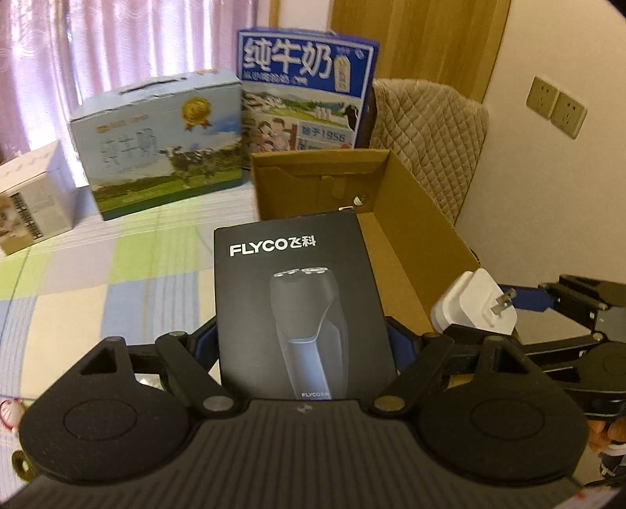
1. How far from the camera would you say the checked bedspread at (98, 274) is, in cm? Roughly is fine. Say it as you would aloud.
thirty-seven centimetres
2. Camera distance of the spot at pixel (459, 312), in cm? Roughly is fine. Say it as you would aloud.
seventeen centimetres
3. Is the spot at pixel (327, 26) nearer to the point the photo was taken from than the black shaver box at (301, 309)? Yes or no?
no
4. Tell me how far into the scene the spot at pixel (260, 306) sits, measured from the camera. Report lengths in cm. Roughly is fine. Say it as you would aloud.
thirteen centimetres
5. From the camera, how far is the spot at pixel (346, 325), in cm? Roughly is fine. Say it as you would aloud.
twelve centimetres
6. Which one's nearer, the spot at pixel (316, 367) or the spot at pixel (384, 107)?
the spot at pixel (316, 367)
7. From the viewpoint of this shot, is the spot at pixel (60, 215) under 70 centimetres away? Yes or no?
yes
